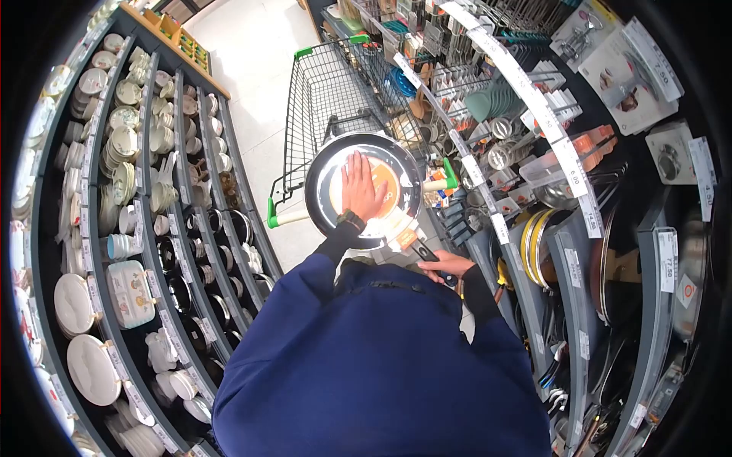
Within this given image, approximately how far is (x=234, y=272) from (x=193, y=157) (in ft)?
2.929

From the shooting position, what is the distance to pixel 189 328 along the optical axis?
0.762 m

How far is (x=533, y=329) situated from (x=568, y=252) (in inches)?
17.72

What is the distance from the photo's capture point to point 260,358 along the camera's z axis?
22.6cm

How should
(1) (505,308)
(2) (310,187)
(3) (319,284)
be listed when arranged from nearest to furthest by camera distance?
(3) (319,284) < (2) (310,187) < (1) (505,308)

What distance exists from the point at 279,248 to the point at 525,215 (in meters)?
1.585

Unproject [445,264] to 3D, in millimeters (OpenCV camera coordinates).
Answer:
(167, 59, 510)

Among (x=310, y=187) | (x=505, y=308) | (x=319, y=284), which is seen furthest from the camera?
(x=505, y=308)

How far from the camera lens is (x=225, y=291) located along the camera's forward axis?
0.984 meters

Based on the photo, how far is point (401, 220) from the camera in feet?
1.954

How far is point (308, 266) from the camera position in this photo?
1.459 ft

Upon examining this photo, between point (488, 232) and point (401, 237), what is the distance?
65.1 cm

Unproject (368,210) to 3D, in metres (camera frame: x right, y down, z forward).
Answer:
(-0.009, -0.067, 0.572)

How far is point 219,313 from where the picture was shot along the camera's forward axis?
34.22 inches

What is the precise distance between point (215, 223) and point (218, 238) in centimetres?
9.5

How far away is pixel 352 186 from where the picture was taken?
22.36 inches

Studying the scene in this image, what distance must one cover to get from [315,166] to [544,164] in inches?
23.21

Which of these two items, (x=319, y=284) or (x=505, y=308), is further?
(x=505, y=308)

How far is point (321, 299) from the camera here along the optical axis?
0.428 metres

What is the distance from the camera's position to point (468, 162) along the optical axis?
2.280 ft

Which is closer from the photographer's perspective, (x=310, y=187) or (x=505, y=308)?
(x=310, y=187)

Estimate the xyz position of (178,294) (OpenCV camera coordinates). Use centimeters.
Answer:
(-86.8, 25.7, 77.1)
